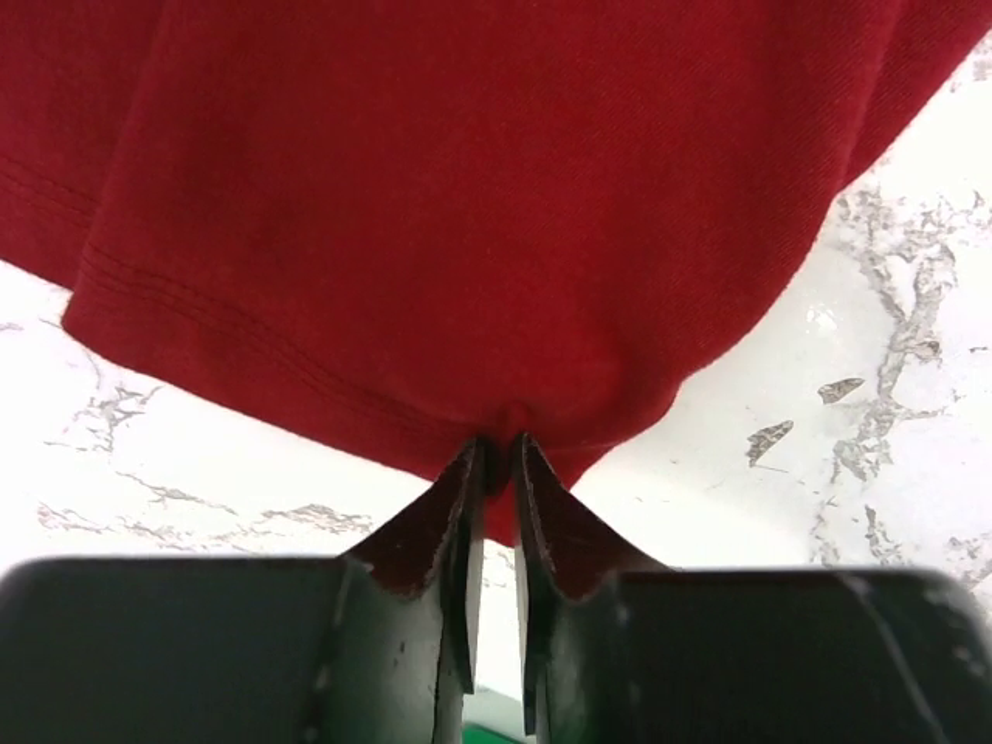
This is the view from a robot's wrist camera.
- the red cloth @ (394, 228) horizontal offset from tool tip: 2cm to the left.
